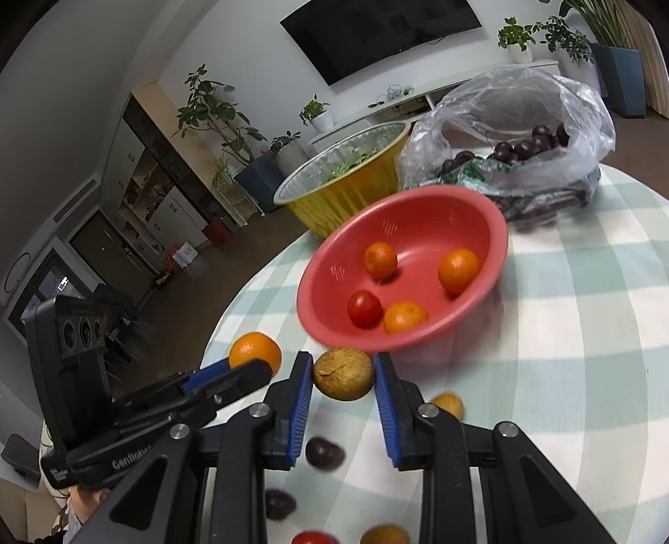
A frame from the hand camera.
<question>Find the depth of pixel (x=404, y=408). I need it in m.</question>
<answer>0.079</answer>
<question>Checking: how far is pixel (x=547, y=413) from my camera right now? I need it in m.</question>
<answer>0.113</answer>
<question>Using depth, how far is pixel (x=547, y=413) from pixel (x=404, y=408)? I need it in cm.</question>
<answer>12.4</answer>
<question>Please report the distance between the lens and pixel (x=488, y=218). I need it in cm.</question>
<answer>18.8</answer>
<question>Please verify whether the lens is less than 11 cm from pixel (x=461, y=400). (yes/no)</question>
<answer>no</answer>
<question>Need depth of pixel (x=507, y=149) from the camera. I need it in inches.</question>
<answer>10.6</answer>
